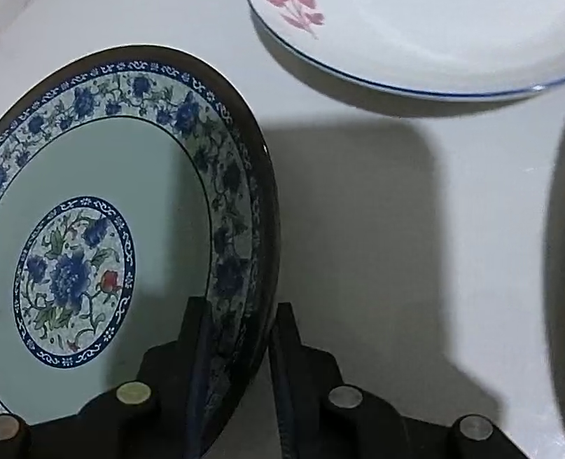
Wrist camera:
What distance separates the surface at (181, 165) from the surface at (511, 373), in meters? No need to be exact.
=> ~0.13 meters
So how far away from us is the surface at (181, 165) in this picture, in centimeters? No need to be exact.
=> Estimated at 15 centimeters.
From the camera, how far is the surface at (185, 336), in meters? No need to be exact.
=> It's about 0.10 meters away.
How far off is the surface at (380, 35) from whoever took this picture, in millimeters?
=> The depth is 149 millimeters.
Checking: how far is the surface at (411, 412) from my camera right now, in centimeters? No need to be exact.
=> The surface at (411, 412) sits about 12 centimeters away.
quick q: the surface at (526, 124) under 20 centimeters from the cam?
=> yes
